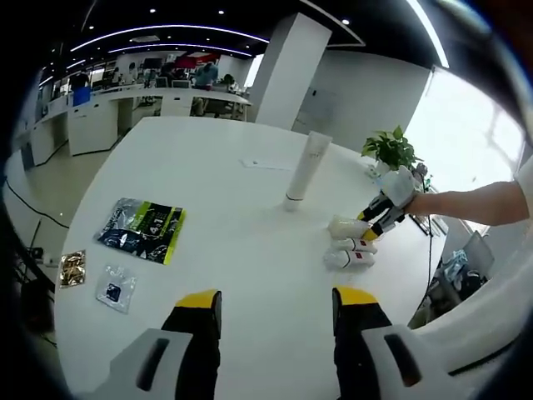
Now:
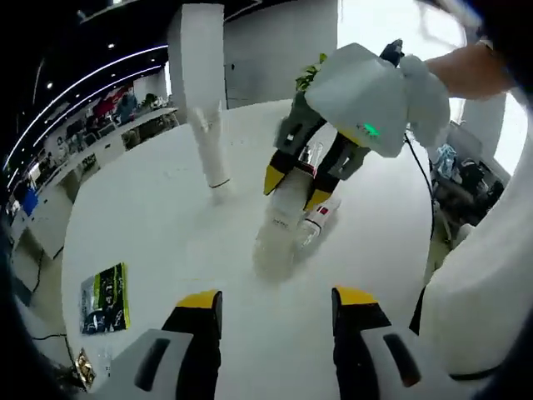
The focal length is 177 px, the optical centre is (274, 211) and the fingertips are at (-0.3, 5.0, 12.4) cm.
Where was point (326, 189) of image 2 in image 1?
[376, 232]
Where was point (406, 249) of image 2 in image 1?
[398, 308]
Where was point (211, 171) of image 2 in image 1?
[296, 186]
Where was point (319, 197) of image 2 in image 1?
[370, 235]
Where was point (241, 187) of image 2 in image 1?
[305, 209]
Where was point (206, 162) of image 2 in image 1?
[298, 178]
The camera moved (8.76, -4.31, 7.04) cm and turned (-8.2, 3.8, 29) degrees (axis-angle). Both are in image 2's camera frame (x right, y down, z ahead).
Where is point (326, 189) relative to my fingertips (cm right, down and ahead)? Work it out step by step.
In image 1: (376, 232)
Lens distortion: too large to triangulate
Depth ≈ 21.3 cm
Right of the camera ≈ 6.5 cm
Down from the camera ≈ -2.7 cm
Offset = (right, down, depth) − fingertips = (6.5, -2.7, 21.3) − (-0.3, 5.0, 12.4) = (6.8, -7.7, 8.9) cm
Between the fingers? no
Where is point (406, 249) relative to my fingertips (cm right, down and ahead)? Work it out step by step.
In image 1: (398, 308)
Lens distortion: large, but it mostly cancels out here
Corrected for the turn = (398, 308) rotated by (8.2, -3.8, -29) degrees = (400, 213)
Parallax in y = 213 − 249 = -36 px
Pixels from centre = 213 − 211 = 2 px
Depth = (focal length × move down − pixels from centre × move ahead) / parallax = (177 × (-4.31) − 2 × 7.04) / (-36) = (-762.87 − 14.08) / (-36) = -776.95 / (-36) = 21.6 cm
Right of the camera ≈ 20.9 cm
Down from the camera ≈ 6.0 cm
Offset = (right, down, depth) − fingertips = (20.9, 6.0, 21.6) − (-0.3, 5.0, 12.4) = (21.2, 1.0, 9.2) cm
Between the fingers? no
